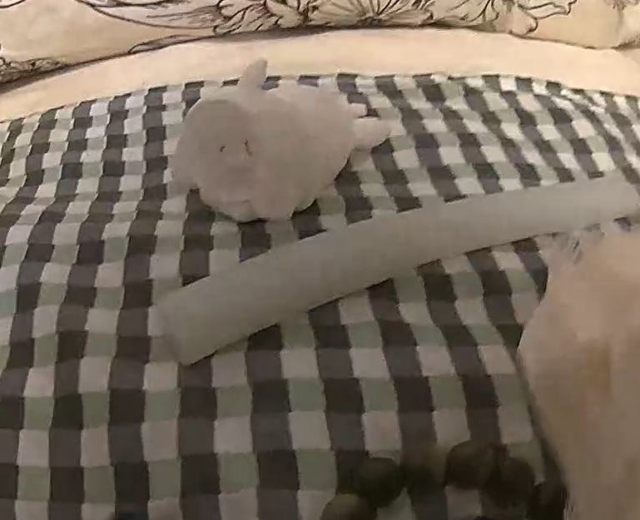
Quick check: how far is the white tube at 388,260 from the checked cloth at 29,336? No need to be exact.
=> Approximately 11 cm
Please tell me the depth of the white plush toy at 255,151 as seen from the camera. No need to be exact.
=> Approximately 16 cm
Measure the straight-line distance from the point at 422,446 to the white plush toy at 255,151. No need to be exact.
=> Approximately 10 cm
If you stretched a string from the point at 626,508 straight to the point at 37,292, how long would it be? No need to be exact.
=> Approximately 18 cm
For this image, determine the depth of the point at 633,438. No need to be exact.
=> Approximately 9 cm
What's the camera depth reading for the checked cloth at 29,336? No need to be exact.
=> Approximately 14 cm
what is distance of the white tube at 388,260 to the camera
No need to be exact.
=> Approximately 16 cm
